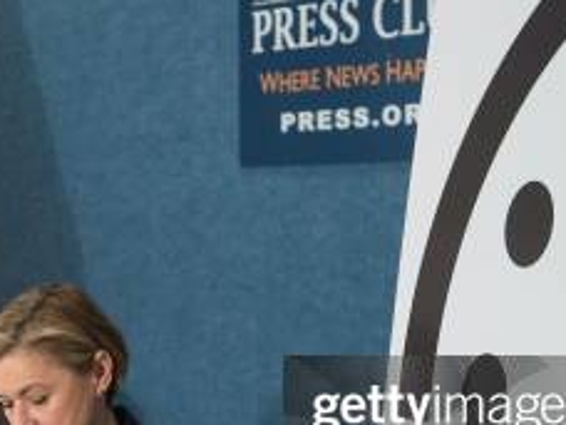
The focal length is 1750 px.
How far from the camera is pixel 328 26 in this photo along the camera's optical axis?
381 cm

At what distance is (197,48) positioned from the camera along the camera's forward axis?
4178 millimetres

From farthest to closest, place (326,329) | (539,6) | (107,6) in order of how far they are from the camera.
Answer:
(107,6), (326,329), (539,6)

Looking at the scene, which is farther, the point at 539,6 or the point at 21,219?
the point at 21,219

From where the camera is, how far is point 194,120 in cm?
419

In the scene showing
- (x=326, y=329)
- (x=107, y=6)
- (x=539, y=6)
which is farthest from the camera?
(x=107, y=6)

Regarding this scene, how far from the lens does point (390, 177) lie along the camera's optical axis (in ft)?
12.0

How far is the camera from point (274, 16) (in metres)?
3.94

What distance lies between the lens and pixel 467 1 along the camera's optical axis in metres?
2.92

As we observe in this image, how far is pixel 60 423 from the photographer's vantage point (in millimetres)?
2806

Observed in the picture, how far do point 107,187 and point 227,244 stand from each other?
53 cm

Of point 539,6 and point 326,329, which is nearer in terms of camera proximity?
point 539,6

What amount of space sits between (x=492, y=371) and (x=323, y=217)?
3.73ft

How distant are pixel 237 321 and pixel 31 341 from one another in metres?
1.26

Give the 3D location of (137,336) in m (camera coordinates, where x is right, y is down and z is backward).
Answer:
(-0.36, 0.31, -4.37)

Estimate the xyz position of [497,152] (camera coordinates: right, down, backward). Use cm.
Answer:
(33, -9, -277)

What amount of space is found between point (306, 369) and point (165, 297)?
1.84ft

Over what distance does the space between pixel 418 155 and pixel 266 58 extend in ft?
3.55

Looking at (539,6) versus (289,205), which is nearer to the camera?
(539,6)

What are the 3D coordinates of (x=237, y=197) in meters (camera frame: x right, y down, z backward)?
(-0.11, -0.03, -4.05)

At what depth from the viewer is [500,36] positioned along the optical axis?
2820mm

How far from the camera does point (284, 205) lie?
3.91 m

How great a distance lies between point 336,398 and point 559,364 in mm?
1245
